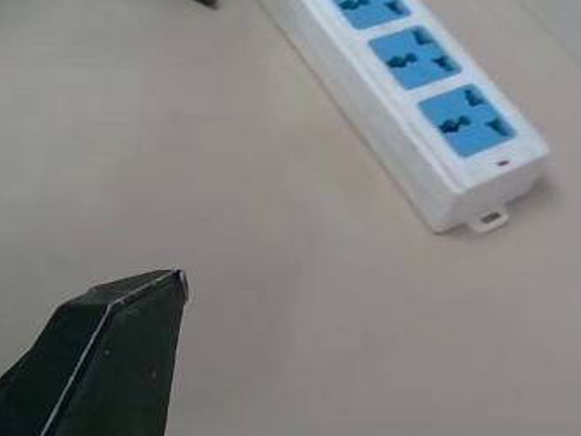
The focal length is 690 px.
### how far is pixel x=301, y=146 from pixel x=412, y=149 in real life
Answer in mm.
52

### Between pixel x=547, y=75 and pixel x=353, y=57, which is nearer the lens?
pixel x=353, y=57

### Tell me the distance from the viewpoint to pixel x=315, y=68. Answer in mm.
333

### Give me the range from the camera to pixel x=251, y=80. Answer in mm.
331

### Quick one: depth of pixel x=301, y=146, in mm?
312

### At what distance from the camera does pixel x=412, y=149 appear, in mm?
289

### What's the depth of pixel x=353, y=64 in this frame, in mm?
305

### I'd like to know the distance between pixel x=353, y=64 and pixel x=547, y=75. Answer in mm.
134

